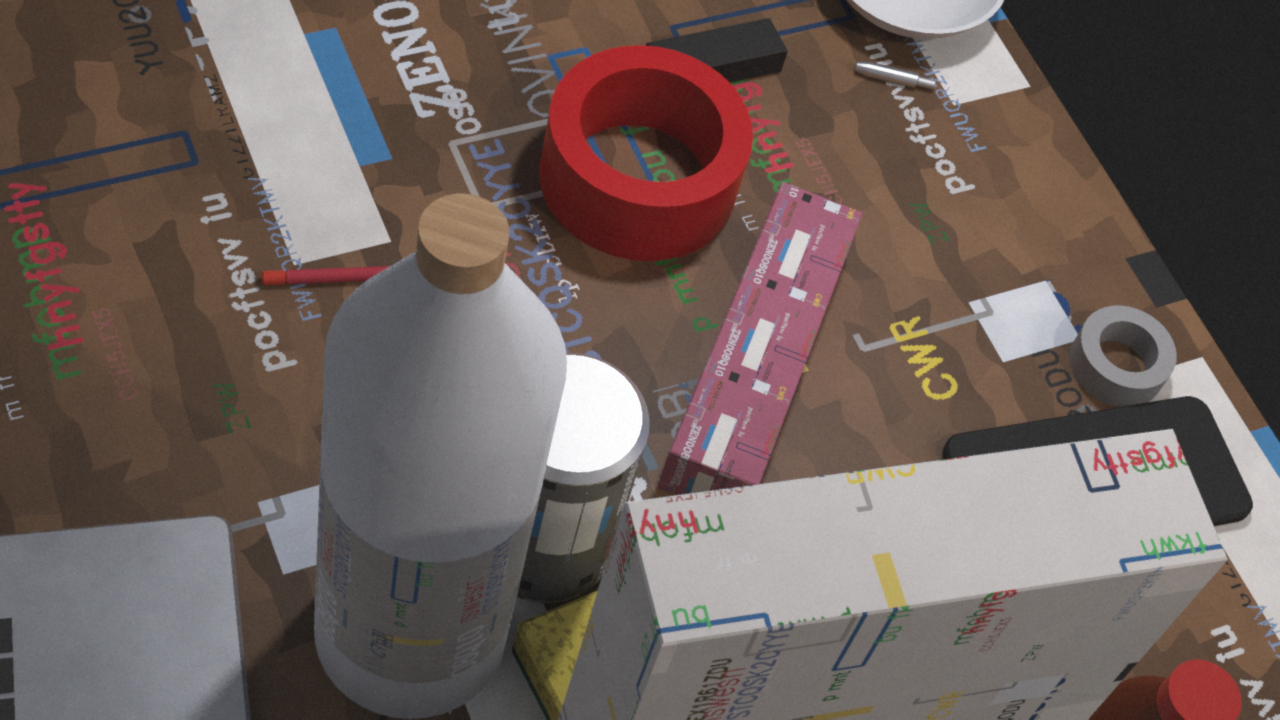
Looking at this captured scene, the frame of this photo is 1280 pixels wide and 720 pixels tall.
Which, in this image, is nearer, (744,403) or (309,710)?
(309,710)

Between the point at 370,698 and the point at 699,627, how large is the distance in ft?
1.019

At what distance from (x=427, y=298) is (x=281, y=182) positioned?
0.396 meters

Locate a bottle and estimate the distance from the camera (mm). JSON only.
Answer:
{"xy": [432, 465], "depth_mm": 701}

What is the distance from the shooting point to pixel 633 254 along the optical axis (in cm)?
104.4

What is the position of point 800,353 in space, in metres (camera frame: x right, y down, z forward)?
(0.080, -0.003, 0.988)

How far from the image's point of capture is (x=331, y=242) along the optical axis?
1025 mm

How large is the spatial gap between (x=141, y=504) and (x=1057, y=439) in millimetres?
456

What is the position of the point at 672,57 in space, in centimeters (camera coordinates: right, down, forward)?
(1.7, -16.2, 106.5)

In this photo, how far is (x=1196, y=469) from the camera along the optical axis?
3.350 feet

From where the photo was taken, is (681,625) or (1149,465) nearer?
(681,625)

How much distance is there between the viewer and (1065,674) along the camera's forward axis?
715 mm

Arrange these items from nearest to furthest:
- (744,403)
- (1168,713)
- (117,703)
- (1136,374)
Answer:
(1168,713) → (117,703) → (744,403) → (1136,374)

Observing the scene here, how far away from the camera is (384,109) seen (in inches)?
42.41

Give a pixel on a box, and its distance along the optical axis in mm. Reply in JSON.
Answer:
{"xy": [761, 345], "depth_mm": 987}

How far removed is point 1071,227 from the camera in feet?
3.630

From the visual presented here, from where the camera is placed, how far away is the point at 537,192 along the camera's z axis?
41.84 inches

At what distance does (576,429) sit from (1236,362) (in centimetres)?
123.2

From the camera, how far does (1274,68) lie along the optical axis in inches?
84.37
